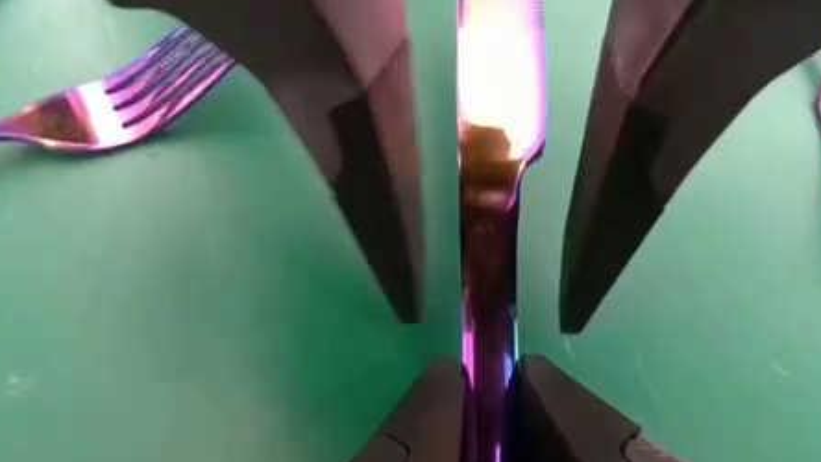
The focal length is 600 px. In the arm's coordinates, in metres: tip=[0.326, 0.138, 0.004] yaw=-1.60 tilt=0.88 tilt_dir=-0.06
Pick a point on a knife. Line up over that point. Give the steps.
Knife: pixel (487, 161)
Where the gripper would land: (478, 401)
Offset right in the picture: about 0.001 m
Offset up in the picture: about 0.039 m
Picture right, in the arm's axes = (cos(yaw), sin(yaw)) = (cos(-1.60), sin(-1.60)) = (-0.029, -1.000)
Picture up, in the arm's axes = (-sin(yaw), cos(yaw)) = (1.000, -0.029)
Move = offset right * picture right + offset up * picture up = 0.001 * (-0.029, -1.000) + 0.039 * (1.000, -0.029) = (0.039, -0.002) m
Goal = tip + move = (0.326, 0.138) + (0.039, -0.002) = (0.365, 0.136) m
Distance to move = sqrt(0.039^2 + (-0.002)^2) = 0.039 m
Lined up already (within 0.02 m)? 0.039 >= 0.02, so no
